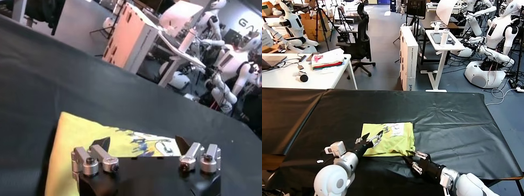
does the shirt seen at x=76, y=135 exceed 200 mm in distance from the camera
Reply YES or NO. YES.
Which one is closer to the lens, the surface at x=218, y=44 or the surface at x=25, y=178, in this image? The surface at x=25, y=178.
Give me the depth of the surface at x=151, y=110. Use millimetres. 499 mm.
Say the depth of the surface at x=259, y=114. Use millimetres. 3006 mm.
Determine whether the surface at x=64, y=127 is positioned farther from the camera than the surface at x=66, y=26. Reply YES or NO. NO.
